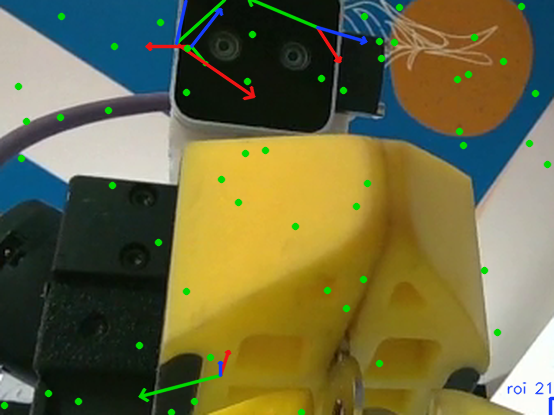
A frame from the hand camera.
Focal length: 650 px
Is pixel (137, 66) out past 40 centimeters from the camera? yep
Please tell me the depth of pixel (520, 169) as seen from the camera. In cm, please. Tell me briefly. I'd say 69.7 centimeters.
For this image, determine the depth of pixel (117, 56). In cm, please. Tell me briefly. The depth is 71.5 centimeters.
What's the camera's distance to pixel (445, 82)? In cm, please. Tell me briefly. Pixel (445, 82) sits about 68.4 centimeters away.
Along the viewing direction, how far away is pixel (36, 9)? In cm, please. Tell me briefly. It's about 71.6 centimeters away.
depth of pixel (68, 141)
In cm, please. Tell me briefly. I'd estimate 74.4 centimeters.
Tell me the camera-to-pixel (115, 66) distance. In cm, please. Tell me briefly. I'd estimate 71.8 centimeters.
